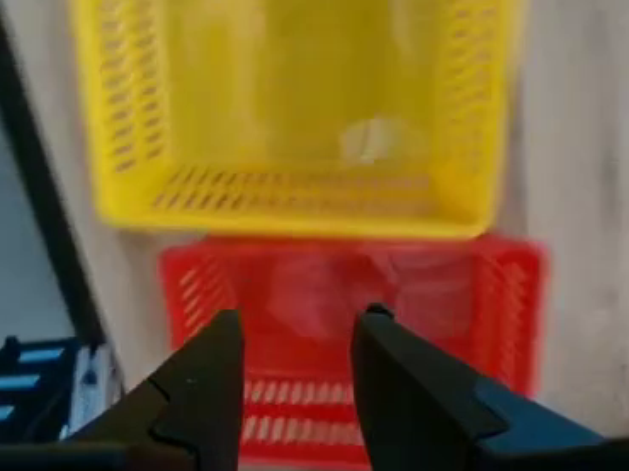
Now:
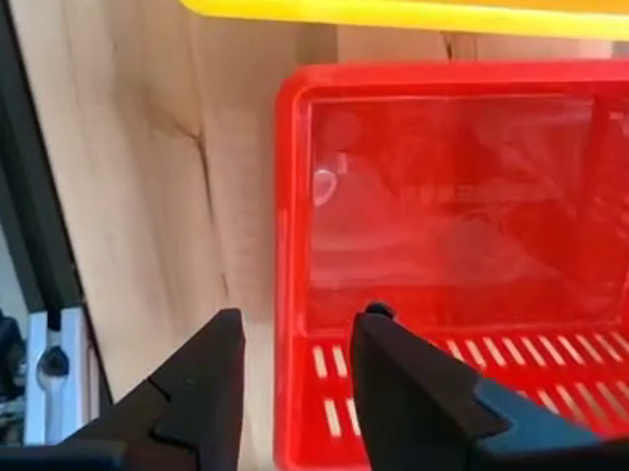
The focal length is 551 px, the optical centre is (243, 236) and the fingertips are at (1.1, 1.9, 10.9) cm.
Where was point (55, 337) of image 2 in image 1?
[92, 362]
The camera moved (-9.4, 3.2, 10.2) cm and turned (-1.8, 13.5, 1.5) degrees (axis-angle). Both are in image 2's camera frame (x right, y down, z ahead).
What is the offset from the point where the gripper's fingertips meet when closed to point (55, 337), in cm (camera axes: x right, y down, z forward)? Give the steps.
Match in image 1: (92, 362)
Lens distortion: small
With the camera's turn undone = (92, 362) rotated by (1.8, -13.5, -1.5) degrees = (-55, 361)
Disparity in x = -55 - 55 = -110 px
Pixels from centre = -55 - 243 = -298 px
Depth = (focal length * move right - pixels from centre * move ahead) / disparity = (551 * (-9.4) - (-298) * 10.2) / (-110) = (-5179.4 - (-3039.6)) / (-110) = -2139.8 / (-110) = 19.5 cm
Right of the camera = (x - centre x) * depth / focal length = (55 - 243) * 19.5 / 551 = -6.7 cm
Down from the camera = (y - centre y) * depth / focal length = (337 - 236) * 19.5 / 551 = 3.6 cm
From the fingertips = (right, down, depth) - fingertips = (-6.7, 3.6, 19.5) - (1.1, 1.9, 10.9) = (-7.8, 1.7, 8.6) cm
Is that point where the fingertips would close? no
